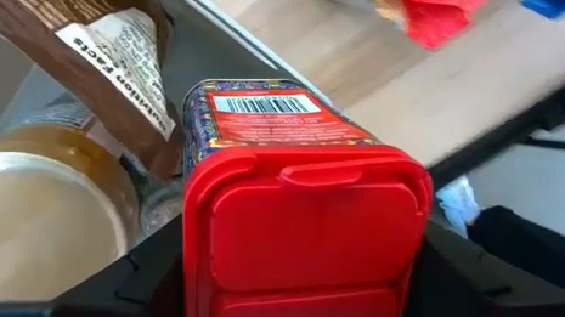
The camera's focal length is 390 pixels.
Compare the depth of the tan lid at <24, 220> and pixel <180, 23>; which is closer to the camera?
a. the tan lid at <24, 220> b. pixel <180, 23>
a
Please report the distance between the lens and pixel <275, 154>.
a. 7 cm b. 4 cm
a
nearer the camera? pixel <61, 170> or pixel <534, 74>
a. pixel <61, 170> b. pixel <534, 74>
a
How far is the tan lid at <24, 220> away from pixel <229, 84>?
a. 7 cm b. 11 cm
a
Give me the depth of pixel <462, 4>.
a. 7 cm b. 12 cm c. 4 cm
b
